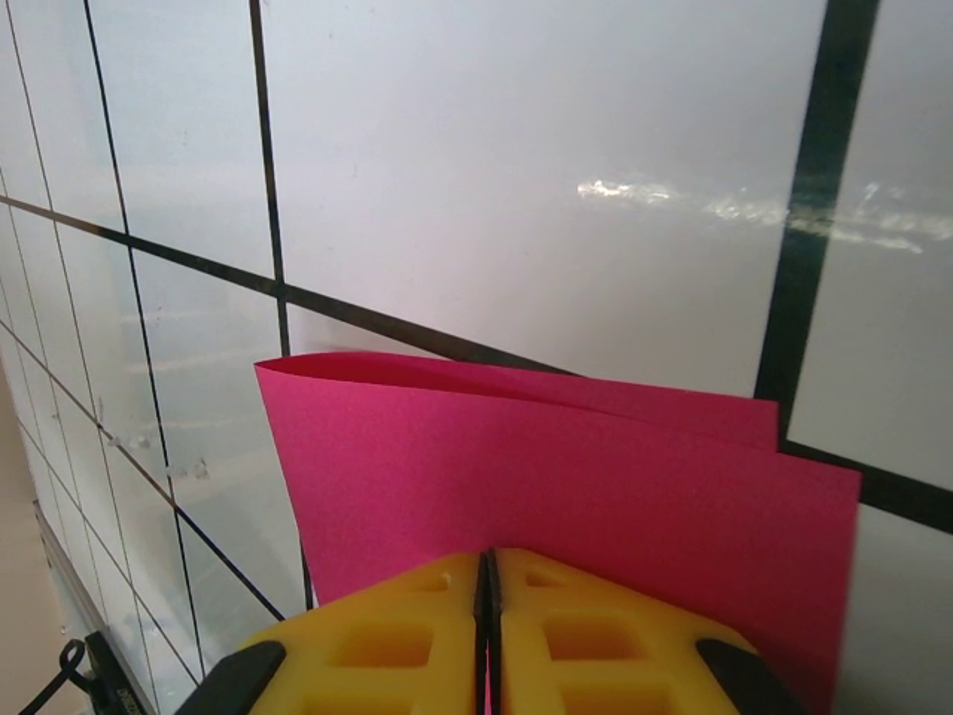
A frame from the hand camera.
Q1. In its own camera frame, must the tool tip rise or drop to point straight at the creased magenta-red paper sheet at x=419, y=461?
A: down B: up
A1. B

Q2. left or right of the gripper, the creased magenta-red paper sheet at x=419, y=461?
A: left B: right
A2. A

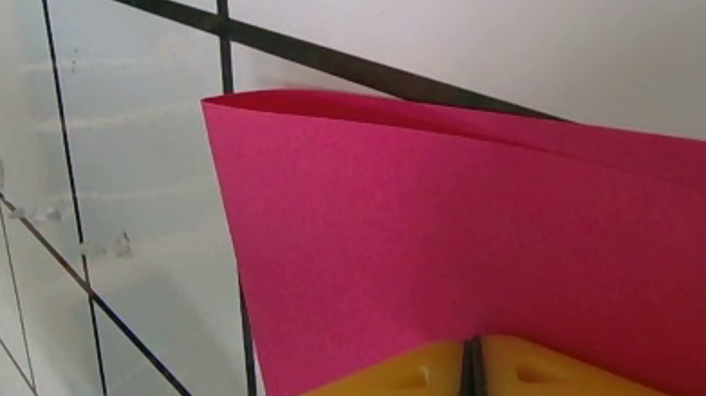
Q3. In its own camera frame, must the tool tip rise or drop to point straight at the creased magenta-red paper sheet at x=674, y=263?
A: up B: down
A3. A

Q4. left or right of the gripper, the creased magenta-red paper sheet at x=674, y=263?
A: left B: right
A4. B

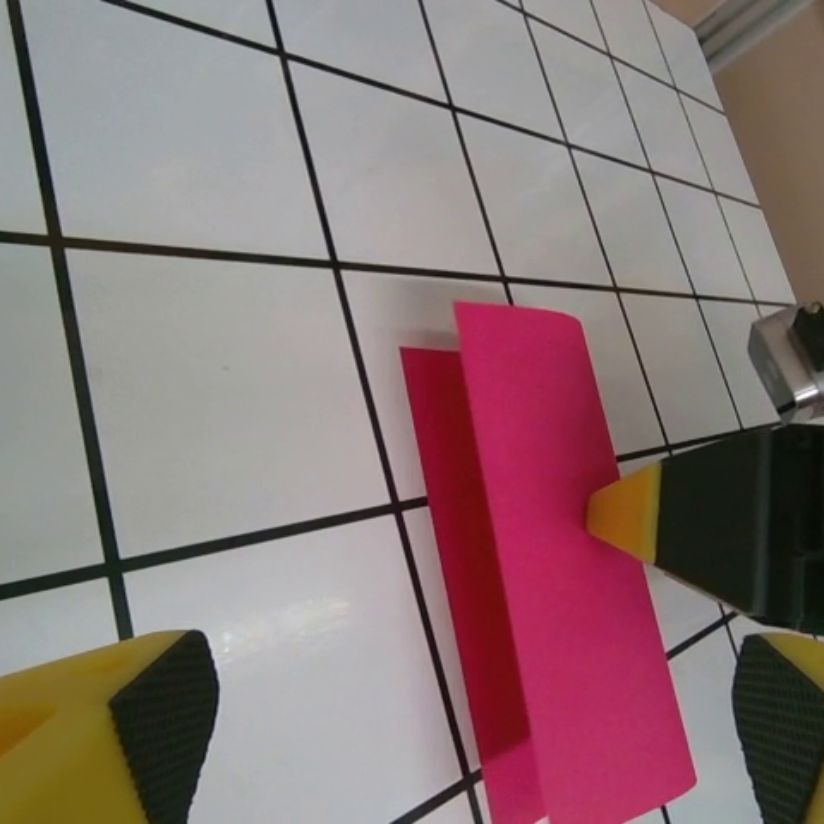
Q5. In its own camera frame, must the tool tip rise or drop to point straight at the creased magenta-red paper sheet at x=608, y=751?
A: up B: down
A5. B

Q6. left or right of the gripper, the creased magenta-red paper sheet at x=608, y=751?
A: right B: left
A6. A

